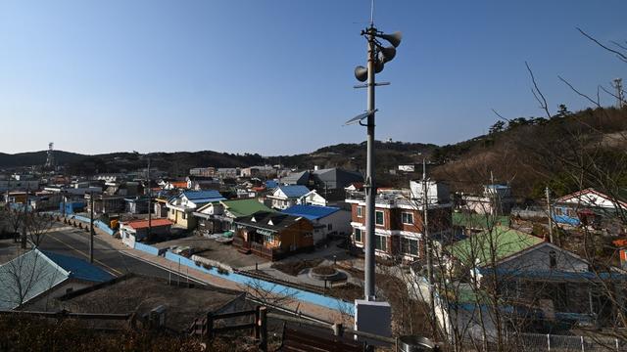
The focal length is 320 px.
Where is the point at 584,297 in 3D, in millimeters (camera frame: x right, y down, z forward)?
(10990, 4948, 13109)

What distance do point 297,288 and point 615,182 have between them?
16.7m

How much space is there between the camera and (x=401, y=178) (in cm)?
3434

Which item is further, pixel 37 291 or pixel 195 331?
pixel 37 291

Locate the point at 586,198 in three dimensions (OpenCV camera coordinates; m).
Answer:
(2.92, 0.25, 3.46)

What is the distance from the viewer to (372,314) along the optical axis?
432cm

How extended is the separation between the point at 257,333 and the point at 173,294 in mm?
5497

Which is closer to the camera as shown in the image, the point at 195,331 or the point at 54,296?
the point at 195,331

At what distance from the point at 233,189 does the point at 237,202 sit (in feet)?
93.8

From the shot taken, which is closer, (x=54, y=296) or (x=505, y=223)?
(x=54, y=296)

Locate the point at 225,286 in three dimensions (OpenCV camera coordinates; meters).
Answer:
(-5.37, 6.81, 19.80)

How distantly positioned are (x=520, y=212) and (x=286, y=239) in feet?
75.1

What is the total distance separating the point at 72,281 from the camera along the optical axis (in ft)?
40.6

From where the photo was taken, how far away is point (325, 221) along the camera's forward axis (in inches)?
1185

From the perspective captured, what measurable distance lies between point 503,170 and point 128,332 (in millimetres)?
8225

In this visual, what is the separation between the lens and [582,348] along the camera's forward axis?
9.98 m

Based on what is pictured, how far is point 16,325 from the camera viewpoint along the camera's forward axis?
6.19 metres

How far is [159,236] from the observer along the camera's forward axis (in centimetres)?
3225

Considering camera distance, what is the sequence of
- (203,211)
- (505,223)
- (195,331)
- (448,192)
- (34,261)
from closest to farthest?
(195,331) → (34,261) → (505,223) → (448,192) → (203,211)

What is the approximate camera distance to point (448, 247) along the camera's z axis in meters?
9.23

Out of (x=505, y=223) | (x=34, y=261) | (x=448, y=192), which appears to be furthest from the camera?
(x=448, y=192)

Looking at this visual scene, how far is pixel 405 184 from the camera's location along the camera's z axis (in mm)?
26531

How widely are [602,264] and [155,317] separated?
23.5ft
